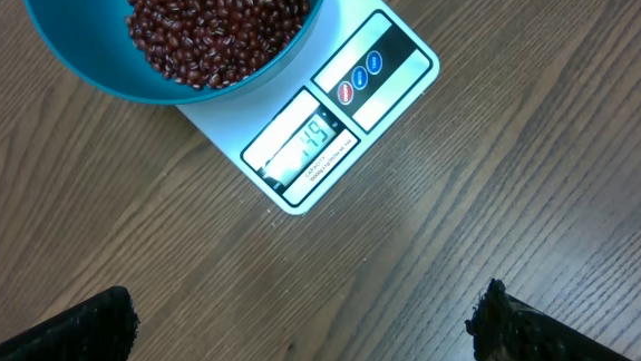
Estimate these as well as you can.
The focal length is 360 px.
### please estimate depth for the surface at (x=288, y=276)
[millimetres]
271 mm.

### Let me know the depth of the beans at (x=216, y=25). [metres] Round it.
0.22 m.

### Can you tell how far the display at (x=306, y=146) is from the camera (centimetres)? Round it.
25 cm.

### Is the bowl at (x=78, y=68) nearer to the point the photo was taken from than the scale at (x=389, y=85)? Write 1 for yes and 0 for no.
1

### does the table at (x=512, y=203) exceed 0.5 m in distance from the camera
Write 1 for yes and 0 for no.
0

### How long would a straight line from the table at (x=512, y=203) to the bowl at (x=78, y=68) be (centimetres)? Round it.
28 cm.

